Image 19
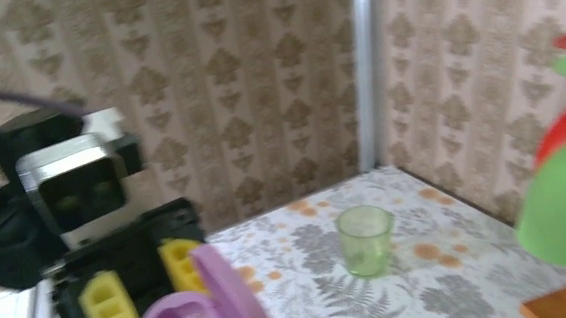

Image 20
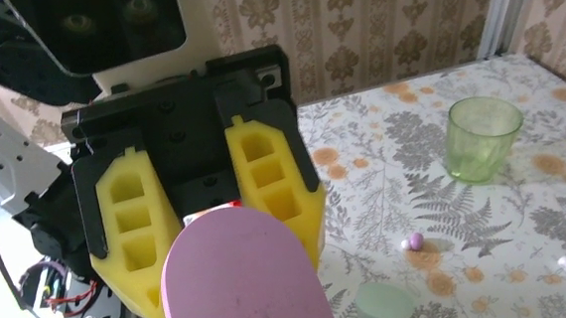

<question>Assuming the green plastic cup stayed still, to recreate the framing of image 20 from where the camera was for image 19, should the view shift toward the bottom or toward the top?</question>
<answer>toward the bottom</answer>
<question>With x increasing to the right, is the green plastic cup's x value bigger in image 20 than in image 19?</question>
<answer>yes</answer>
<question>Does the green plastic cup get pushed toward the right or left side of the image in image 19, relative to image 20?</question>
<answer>left</answer>
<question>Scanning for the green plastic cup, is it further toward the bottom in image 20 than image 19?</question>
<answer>no</answer>
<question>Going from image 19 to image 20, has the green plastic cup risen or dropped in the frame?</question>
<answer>risen</answer>
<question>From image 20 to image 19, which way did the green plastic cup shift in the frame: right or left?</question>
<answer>left</answer>
